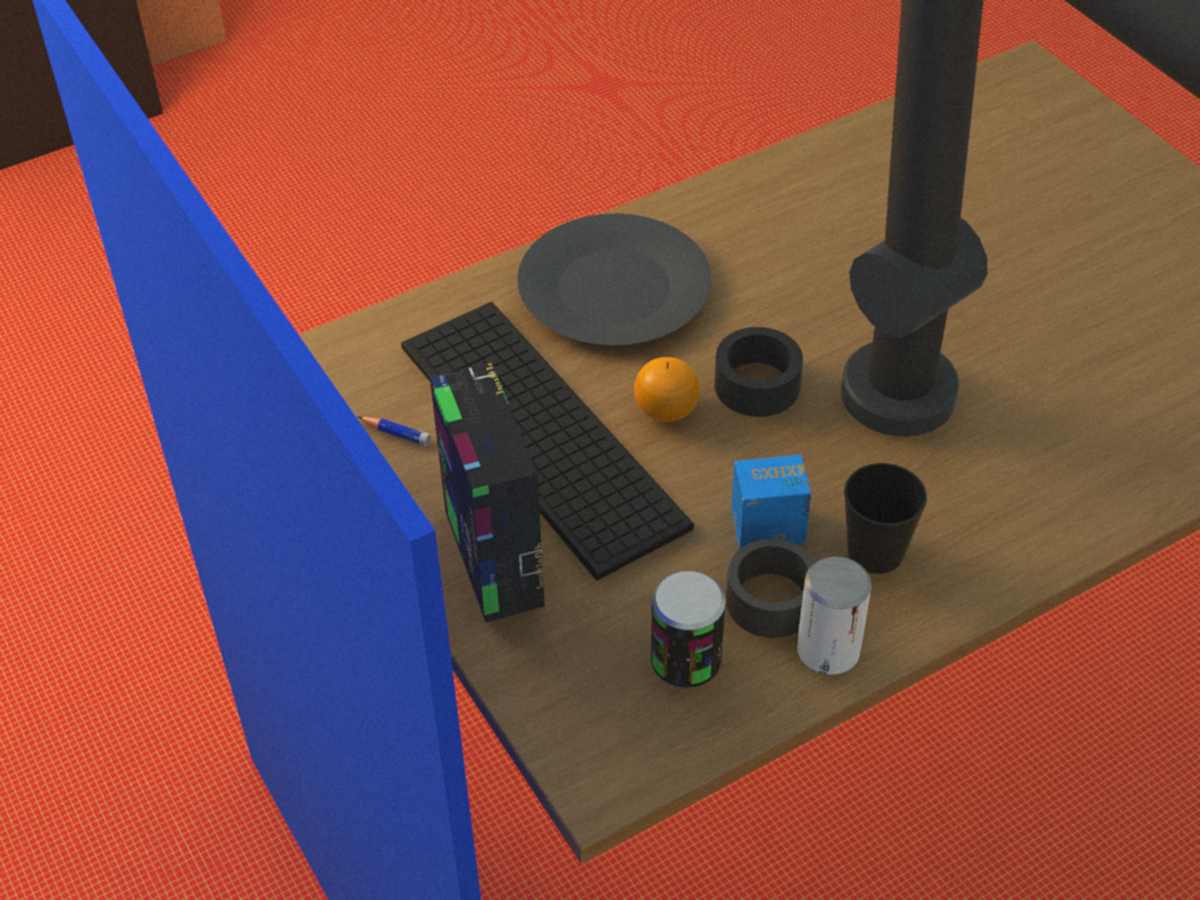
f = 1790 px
<question>For this image, determine the depth of the keyboard at pixel 560,444. In m, please.</question>
<answer>2.06</answer>
<question>Guess how far the spot at 828,179 is from the lens. In m, please.</question>
<answer>2.40</answer>
<question>Check which of the plate at pixel 614,279 and the box at pixel 770,499 is farther from the camera.</question>
<answer>plate</answer>
